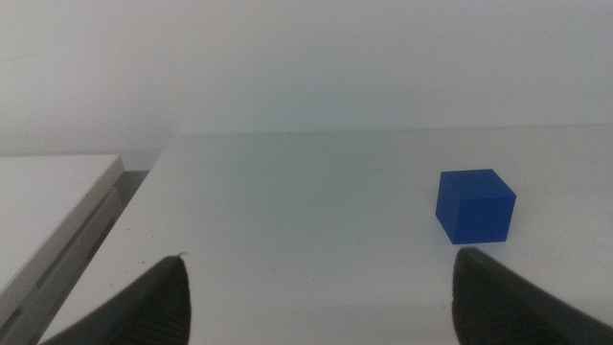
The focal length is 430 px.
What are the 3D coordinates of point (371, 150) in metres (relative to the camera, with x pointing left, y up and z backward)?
(-0.086, 0.029, -0.574)

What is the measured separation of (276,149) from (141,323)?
0.50m

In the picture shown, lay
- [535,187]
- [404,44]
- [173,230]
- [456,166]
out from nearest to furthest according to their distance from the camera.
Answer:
1. [173,230]
2. [535,187]
3. [456,166]
4. [404,44]

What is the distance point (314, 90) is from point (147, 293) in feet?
1.72

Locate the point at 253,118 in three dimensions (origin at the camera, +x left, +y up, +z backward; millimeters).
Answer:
(75, 78, -619)

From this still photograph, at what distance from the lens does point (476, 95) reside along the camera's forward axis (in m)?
0.60

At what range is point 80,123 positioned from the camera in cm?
62.3

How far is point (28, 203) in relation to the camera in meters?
0.48

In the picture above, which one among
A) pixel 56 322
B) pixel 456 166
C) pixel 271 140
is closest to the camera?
pixel 56 322

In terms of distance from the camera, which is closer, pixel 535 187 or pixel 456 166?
pixel 535 187

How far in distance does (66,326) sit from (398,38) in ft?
1.58

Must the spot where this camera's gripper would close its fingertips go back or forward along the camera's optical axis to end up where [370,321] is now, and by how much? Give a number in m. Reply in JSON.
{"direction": "forward", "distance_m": 0.208}

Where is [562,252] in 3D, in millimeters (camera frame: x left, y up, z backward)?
(-229, -71, -389)

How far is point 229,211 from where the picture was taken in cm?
46.2

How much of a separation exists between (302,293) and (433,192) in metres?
0.21

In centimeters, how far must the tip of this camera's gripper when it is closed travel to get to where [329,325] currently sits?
22.3

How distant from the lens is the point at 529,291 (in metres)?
0.09

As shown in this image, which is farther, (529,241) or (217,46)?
(217,46)

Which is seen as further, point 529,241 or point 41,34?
point 41,34

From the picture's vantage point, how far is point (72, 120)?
0.62m

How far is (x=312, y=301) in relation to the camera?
0.35 m

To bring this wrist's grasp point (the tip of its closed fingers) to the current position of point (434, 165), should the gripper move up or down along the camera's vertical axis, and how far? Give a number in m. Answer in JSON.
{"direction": "up", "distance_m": 0.040}

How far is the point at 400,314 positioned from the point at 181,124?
42.3 cm

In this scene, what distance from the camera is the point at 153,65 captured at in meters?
0.58

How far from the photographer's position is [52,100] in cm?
60.6

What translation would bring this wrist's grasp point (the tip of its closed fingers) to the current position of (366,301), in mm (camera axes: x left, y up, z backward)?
(-44, -71, -226)

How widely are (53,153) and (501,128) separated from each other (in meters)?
0.65
